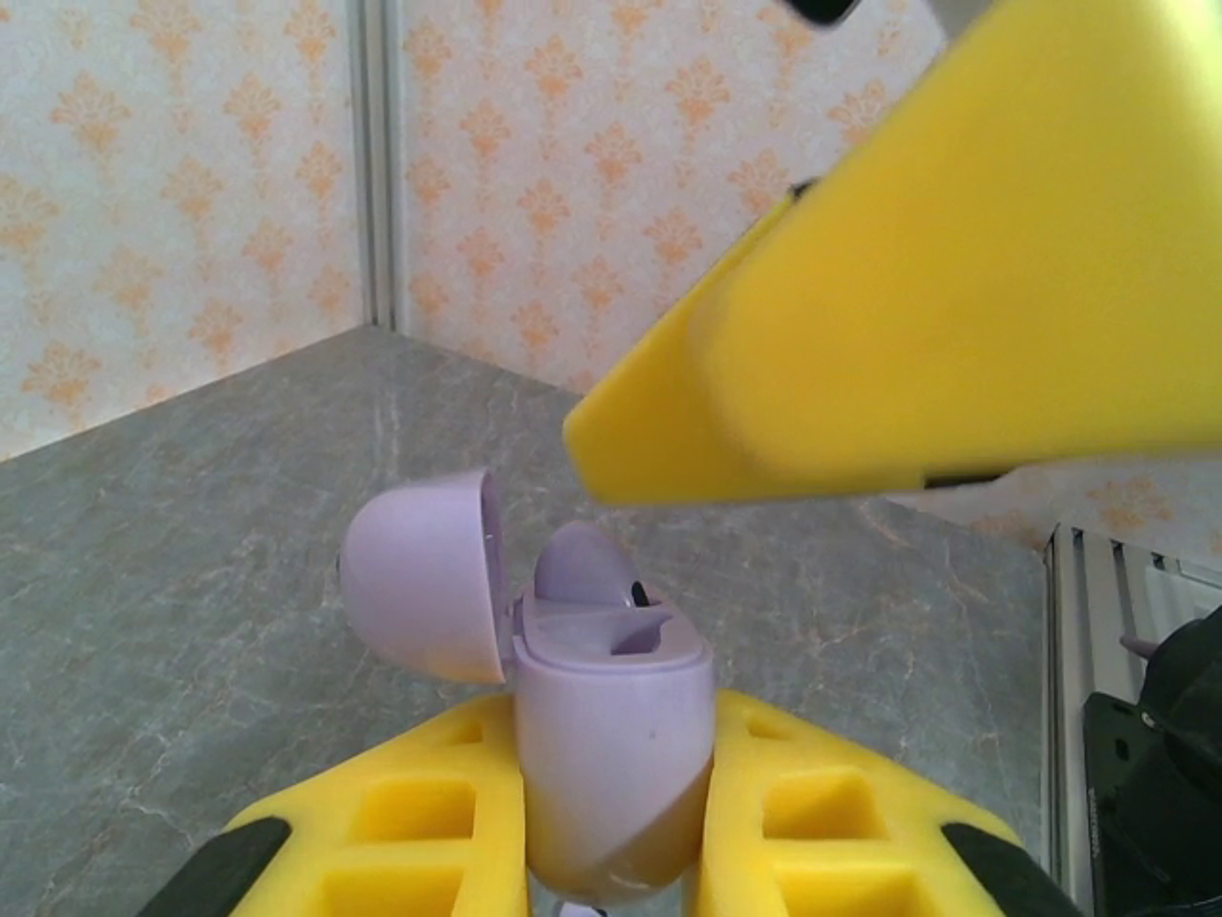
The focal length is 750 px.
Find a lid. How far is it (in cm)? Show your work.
Pixel: (422, 574)
Edge pixels: (413, 484), (431, 672)
Apparent size = sqrt((431 - 413)^2 + (672 - 484)^2) = 189 px
Actual size: about 1.9 cm
Distance from the camera = focal length * actual size / apparent size = 750 * 1.9 / 189 = 7.5 cm
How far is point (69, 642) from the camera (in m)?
0.410
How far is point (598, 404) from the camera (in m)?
0.089
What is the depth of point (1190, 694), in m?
0.311
